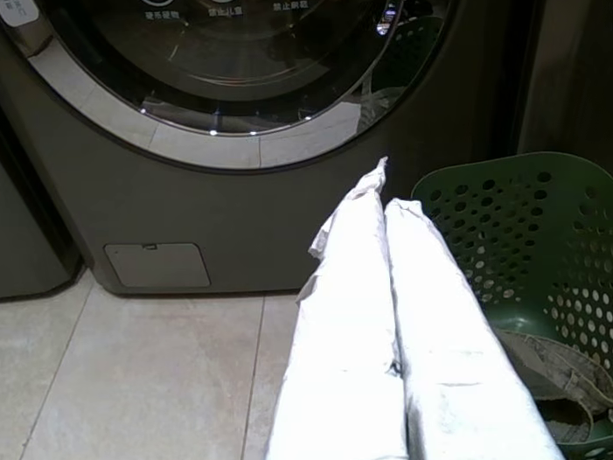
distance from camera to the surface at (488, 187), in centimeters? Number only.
79.2
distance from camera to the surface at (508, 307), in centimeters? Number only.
92.1
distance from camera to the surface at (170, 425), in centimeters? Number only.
86.0
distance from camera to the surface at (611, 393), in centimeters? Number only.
74.0
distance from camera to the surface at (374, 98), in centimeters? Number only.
73.4
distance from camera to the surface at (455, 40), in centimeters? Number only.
69.0
